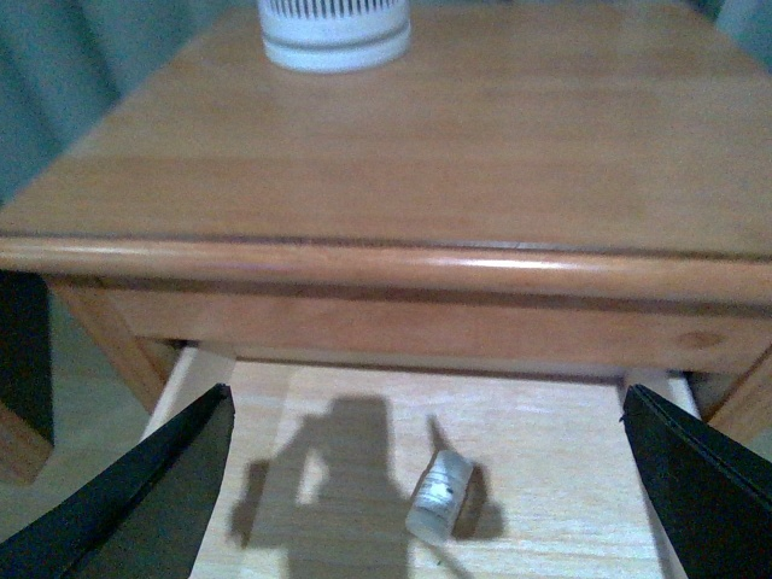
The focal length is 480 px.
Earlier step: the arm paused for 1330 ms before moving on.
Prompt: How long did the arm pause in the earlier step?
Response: The arm paused for 1330 ms.

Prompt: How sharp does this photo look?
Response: Rather soft and slightly blurry.

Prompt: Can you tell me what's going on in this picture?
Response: Two black gripper fingers hover over an open, pale-bottomed drawer holding a small silvery-white cylindrical object, beneath a brown wooden top with a white ribbed round object on it.

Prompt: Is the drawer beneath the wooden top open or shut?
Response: The drawer is open.

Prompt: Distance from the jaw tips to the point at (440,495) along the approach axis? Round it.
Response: Roughly 13 centimeters.

